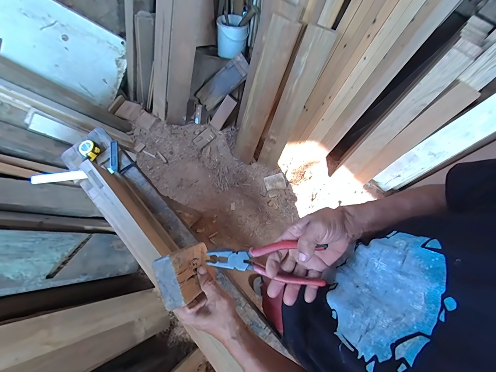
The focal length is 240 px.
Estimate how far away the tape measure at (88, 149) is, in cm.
87.7
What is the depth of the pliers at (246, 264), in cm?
38.3
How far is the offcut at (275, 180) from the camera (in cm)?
152.7
